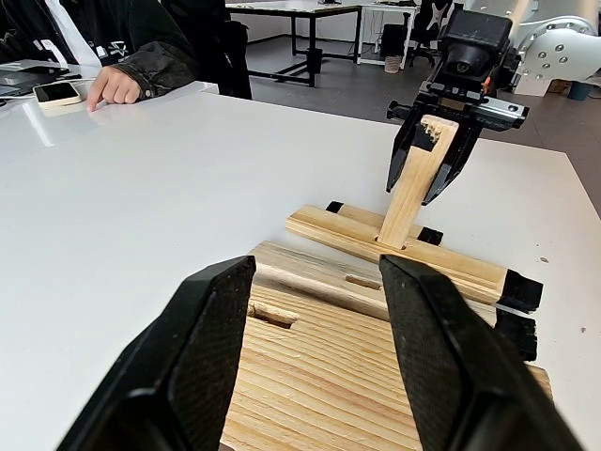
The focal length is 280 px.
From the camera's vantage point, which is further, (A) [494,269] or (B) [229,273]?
(A) [494,269]

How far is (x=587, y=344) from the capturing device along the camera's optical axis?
0.741ft

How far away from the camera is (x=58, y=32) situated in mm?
735

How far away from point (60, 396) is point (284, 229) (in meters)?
0.231

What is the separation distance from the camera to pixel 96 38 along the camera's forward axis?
735mm

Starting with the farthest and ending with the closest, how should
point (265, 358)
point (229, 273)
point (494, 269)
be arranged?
point (494, 269)
point (265, 358)
point (229, 273)

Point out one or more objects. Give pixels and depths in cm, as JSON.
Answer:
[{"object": "short crossbar", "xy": [408, 188], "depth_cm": 24.2}]

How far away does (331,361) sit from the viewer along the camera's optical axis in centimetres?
18.5

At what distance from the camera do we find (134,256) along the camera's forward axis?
11.57 inches

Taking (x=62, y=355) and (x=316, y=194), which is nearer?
(x=62, y=355)

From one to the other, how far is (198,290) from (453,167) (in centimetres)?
22.5

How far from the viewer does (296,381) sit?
0.174m

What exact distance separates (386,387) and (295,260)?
0.399 feet

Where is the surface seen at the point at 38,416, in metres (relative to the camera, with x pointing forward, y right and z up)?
(0.179, -0.174, -0.112)

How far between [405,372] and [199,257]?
258mm

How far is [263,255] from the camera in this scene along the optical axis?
0.248 meters

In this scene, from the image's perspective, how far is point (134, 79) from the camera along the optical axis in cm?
58.0

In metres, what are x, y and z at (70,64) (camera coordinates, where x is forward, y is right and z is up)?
(0.790, -0.667, 0.502)
